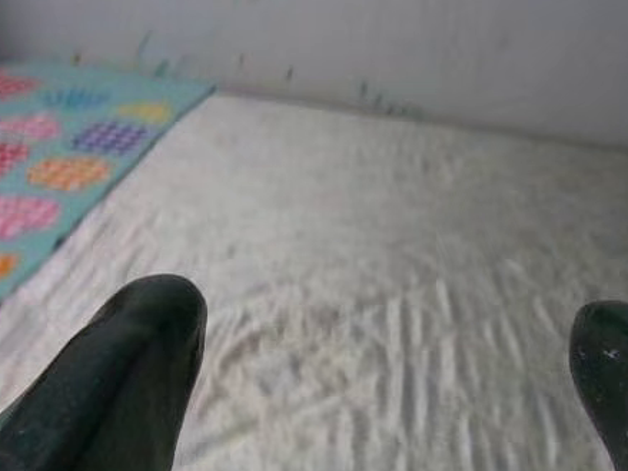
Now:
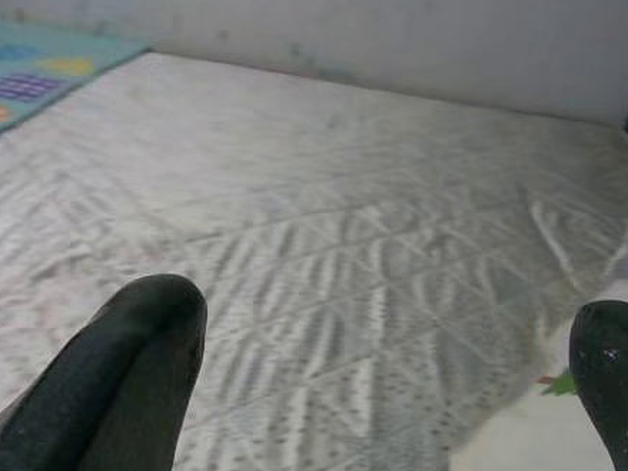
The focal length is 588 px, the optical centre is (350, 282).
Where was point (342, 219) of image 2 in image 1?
[488, 275]
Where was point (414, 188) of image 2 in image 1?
[536, 236]
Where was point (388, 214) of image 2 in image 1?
[529, 266]
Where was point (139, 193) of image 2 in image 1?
[279, 256]
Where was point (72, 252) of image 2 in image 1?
[245, 329]
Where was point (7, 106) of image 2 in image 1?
[103, 161]
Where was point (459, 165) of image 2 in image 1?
[566, 208]
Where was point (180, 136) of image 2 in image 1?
[288, 187]
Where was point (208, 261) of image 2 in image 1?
[384, 331]
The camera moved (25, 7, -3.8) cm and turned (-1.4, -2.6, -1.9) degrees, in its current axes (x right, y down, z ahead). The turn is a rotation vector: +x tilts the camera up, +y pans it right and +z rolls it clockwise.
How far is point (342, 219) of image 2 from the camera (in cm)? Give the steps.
Same point in image 1: (488, 275)
Lens distortion: small
Without the rotation = (488, 275) rotated by (1.4, 2.6, 1.9) degrees = (517, 266)
Disparity in x = 517 - 342 = 175 px
Pixels from centre = 517 - 350 = 167 px
Depth = (focal length × move right - pixels from centre × move ahead) / disparity = (588 × 25 - 167 × (-3.8)) / 175 = (14700 - (-634.6)) / 175 = 15334.6 / 175 = 87.6 cm
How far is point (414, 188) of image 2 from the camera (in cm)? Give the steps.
Same point in image 1: (536, 236)
Lens distortion: small
Without the rotation = (536, 236) rotated by (1.4, 2.6, 1.9) degrees = (568, 227)
Disparity in x = 568 - 414 = 154 px
Pixels from centre = 568 - 350 = 218 px
Depth = (focal length × move right - pixels from centre × move ahead) / disparity = (588 × 25 - 218 × (-3.8)) / 154 = (14700 - (-828.4)) / 154 = 15528.4 / 154 = 100.8 cm
